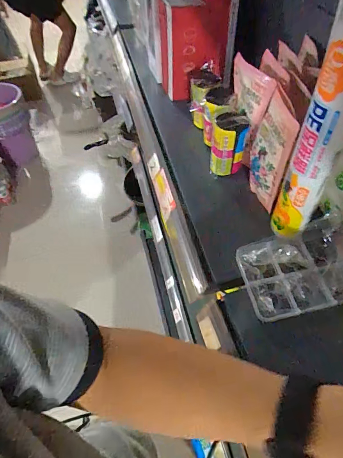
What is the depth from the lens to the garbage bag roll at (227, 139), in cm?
52.7
